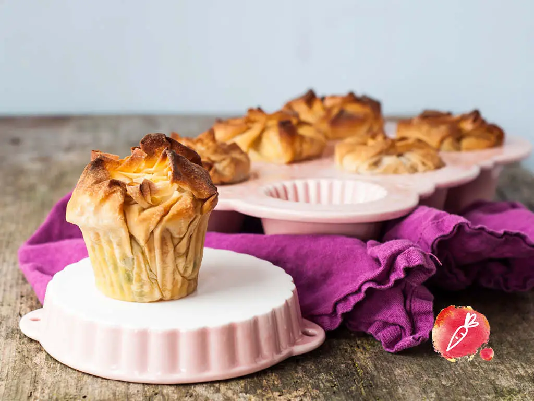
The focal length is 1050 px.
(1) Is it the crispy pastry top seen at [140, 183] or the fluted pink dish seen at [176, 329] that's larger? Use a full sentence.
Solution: In the comparison of the crispy pastry top seen at [140, 183] and the fluted pink dish seen at [176, 329], the larger is the fluted pink dish.
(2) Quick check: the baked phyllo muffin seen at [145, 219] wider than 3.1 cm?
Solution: yes
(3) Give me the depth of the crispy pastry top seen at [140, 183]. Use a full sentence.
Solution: The crispy pastry top seen at [140, 183] has a depth from the camera of 51.9 cm.
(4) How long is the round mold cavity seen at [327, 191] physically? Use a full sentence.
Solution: The estimated length of the round mold cavity seen at [327, 191] is 8.2 cm.
